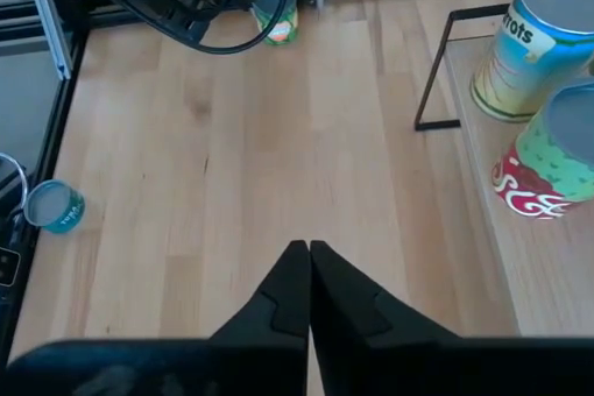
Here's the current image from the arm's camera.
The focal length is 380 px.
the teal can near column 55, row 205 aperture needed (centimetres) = 7.5
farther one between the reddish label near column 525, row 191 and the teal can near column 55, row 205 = teal can
